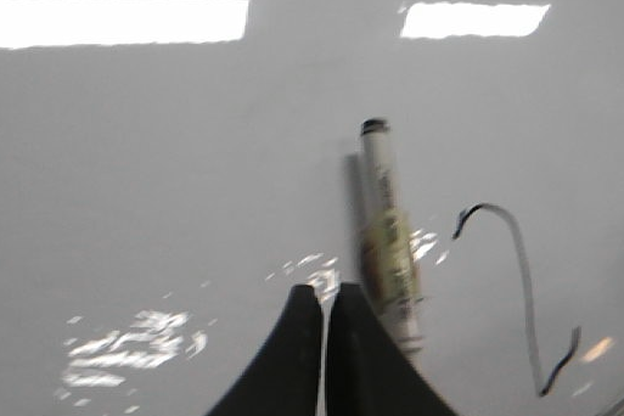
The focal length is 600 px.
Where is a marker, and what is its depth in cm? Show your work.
Position in the image: (391, 277)
Edge pixels: (363, 244), (410, 237)
Apparent size = sqrt((410 - 363)^2 + (244 - 237)^2) = 48 px
True size: about 2.3 cm
Depth = focal length * true size / apparent size = 600 * 2.3 / 48 = 28.8 cm
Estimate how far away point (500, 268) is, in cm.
32.5
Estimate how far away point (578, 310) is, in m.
0.350
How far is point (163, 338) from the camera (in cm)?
23.4
